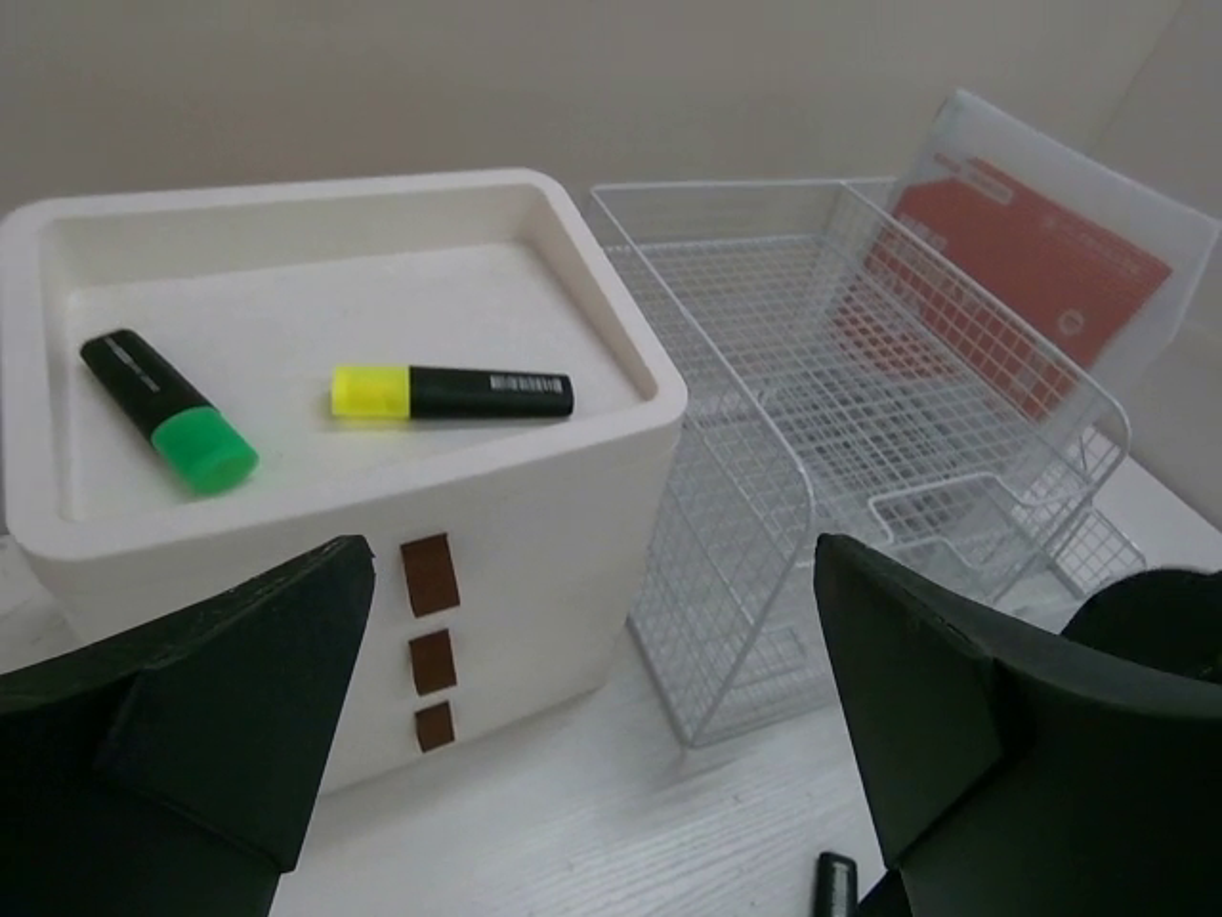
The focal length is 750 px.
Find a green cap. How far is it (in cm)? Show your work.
Location: (197, 440)
Edge pixels: (172, 417), (237, 482)
Span in pixels = √((237 - 172)² + (482 - 417)²) = 92 px
Real span ≈ 3.7 cm
Distance from the camera = focal length × real span / span in pixels = 750 × 3.7 / 92 = 30.2 cm
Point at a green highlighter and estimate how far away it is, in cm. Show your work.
Location: (167, 409)
Edge pixels: (141, 433), (192, 386)
Span in pixels = √((192 - 141)² + (433 - 386)²) = 69 px
Real span ≈ 2.6 cm
Distance from the camera = focal length × real span / span in pixels = 750 × 2.6 / 69 = 28.3 cm
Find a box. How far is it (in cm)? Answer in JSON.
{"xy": [273, 285], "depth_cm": 37.8}
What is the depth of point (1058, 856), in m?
0.070
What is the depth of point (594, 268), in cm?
39.7
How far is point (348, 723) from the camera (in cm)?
39.2
